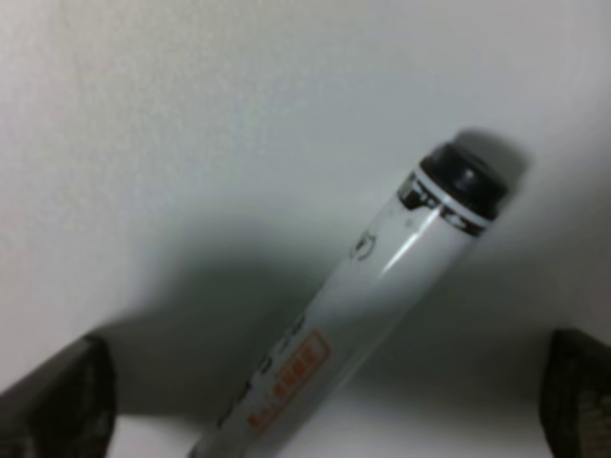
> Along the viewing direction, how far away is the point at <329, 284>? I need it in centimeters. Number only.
10.2
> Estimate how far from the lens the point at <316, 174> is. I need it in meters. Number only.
0.100
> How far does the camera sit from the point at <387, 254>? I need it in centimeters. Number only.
9.5
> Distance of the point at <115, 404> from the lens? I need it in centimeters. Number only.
12.0
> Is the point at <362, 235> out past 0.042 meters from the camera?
yes
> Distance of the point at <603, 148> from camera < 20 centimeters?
yes
